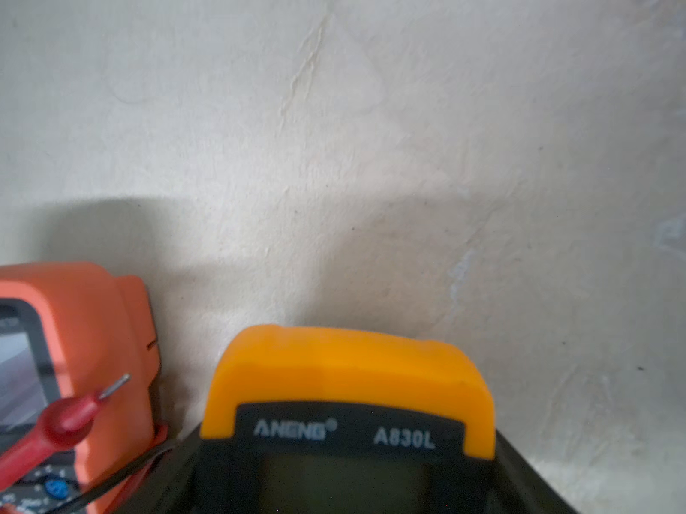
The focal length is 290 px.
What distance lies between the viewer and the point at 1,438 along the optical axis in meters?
0.092

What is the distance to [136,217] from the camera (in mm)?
128

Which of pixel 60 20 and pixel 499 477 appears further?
pixel 60 20

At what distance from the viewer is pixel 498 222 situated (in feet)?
0.351

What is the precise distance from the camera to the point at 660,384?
0.337 feet

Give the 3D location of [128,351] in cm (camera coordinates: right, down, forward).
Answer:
(-7.9, 3.3, 10.7)

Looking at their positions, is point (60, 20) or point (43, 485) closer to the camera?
point (43, 485)

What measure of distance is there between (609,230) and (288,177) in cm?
11.9

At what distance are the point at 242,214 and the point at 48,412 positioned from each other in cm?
8.0

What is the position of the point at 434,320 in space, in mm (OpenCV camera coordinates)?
(35, 23, 113)

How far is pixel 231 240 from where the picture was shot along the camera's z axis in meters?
0.122

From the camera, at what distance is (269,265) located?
0.394 feet

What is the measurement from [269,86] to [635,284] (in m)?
0.152

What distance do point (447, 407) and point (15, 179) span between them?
0.204 meters

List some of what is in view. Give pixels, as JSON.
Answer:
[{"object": "yellow multimeter", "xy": [346, 369]}]

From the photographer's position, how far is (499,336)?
0.110 m

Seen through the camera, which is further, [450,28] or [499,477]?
[450,28]

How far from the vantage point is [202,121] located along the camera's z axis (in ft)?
0.395
